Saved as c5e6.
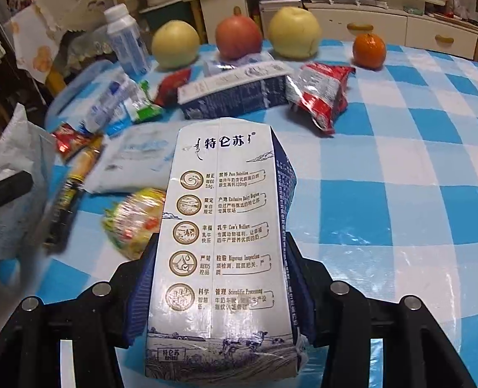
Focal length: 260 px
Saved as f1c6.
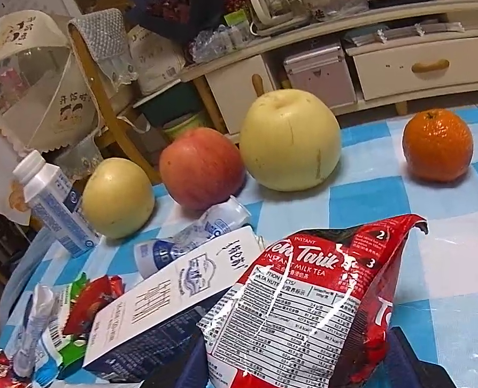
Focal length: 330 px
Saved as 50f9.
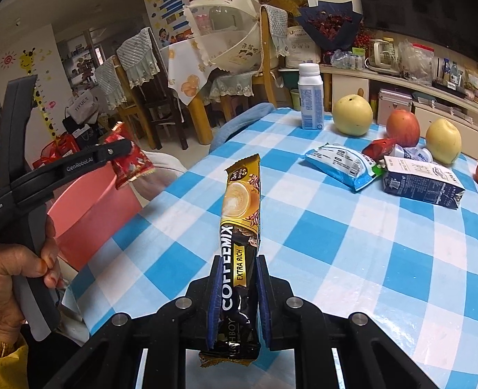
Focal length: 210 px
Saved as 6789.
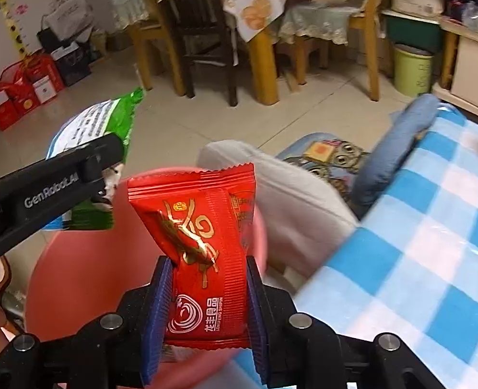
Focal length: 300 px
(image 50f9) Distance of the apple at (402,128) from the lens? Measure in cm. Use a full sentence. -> The estimated depth of the apple at (402,128) from the camera is 27.7 cm.
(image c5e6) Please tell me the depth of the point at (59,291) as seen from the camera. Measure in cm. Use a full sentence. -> The image puts the point at (59,291) at a depth of 16.8 cm.
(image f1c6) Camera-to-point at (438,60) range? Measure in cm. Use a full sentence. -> Measured from the camera, the point at (438,60) is 96.8 cm away.
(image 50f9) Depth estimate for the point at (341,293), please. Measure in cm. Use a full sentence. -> Relative to the camera, the point at (341,293) sits at a depth of 15.5 cm.
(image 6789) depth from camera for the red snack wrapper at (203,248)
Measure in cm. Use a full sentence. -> From the lens, the red snack wrapper at (203,248) is about 10.7 cm away.
